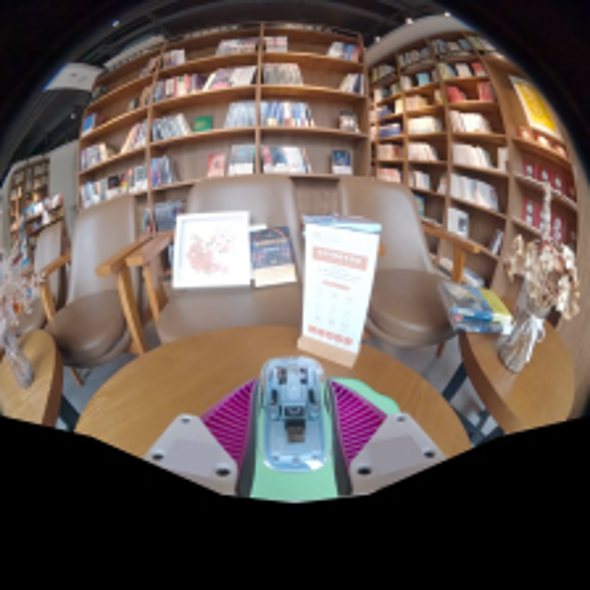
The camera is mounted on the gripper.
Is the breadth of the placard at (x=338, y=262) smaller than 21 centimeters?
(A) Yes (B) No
(A) Yes
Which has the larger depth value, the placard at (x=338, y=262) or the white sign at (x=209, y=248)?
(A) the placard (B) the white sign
(B) the white sign
